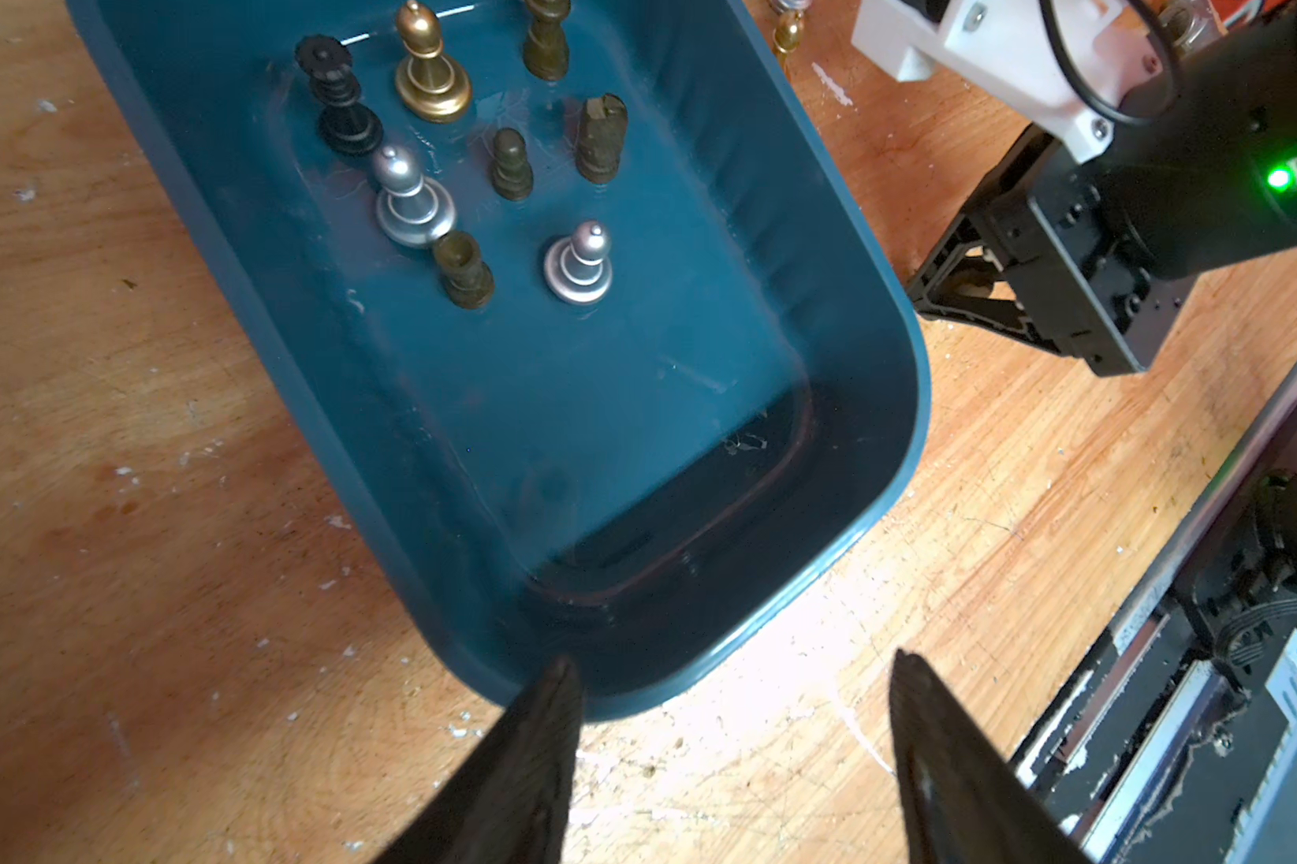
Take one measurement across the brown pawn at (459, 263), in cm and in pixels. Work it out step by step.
True size: about 2.8 cm
Edge pixels: (446, 234), (480, 307)
Apparent size = sqrt((480 - 446)^2 + (307 - 234)^2) = 81 px
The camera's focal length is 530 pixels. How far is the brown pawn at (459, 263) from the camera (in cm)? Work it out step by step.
Depth = focal length * true size / apparent size = 530 * 2.8 / 81 = 18.3 cm
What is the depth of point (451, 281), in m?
0.18
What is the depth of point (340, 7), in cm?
18.6
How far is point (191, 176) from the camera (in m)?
0.12
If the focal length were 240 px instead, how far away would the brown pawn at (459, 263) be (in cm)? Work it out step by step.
Depth = focal length * true size / apparent size = 240 * 2.8 / 81 = 8.3 cm
